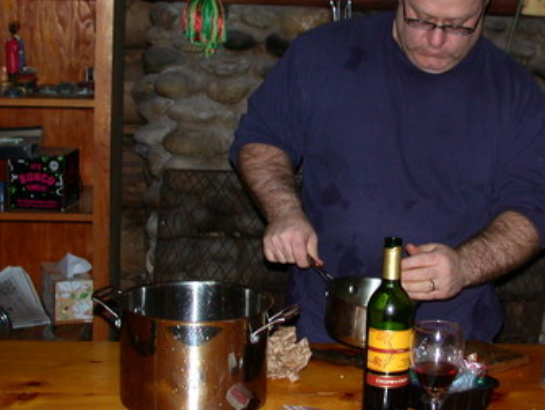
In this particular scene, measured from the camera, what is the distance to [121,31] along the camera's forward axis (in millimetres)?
3561

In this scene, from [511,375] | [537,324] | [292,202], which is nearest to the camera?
[511,375]

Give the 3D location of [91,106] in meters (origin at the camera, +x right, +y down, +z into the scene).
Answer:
(-0.65, -0.36, 3.36)

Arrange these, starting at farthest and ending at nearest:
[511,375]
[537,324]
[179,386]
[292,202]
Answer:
[537,324] > [292,202] > [511,375] > [179,386]

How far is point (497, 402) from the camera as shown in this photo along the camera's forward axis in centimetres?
161

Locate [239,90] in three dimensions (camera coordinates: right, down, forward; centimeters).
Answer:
(-12, -42, 339)

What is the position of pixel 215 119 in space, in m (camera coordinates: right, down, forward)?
(-0.21, -0.32, 3.43)

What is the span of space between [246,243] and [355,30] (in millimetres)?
1188

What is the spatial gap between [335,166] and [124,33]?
1.67 meters

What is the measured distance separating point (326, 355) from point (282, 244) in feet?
0.79

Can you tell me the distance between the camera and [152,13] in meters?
3.43

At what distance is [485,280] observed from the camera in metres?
2.01

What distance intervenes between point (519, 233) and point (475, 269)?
18 centimetres

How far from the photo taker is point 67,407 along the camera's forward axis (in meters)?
1.57

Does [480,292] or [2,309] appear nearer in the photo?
[480,292]

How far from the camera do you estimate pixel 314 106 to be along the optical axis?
2305 mm

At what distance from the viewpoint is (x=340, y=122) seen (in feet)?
7.44

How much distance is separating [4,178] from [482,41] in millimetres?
1863

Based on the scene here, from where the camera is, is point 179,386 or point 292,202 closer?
point 179,386

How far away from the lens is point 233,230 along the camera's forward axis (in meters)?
3.35

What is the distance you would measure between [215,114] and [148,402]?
2.06m

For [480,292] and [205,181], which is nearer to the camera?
[480,292]

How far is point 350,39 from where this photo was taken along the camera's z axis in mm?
2334
